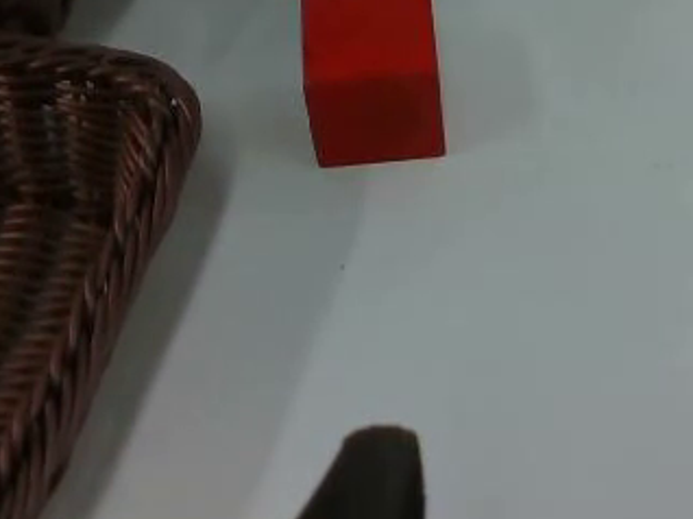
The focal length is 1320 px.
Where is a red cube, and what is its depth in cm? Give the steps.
Location: (365, 29)
Opposite edges: (303, 78), (437, 65)
Span in the image = √((437 - 303)² + (78 - 65)²) = 135 px
Real span ≈ 4.7 cm
Distance from the camera = focal length × real span / span in the image = 1320 × 4.7 / 135 = 46.0 cm
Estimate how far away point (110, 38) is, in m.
0.55
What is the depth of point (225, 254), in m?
0.47
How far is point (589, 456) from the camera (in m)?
0.42
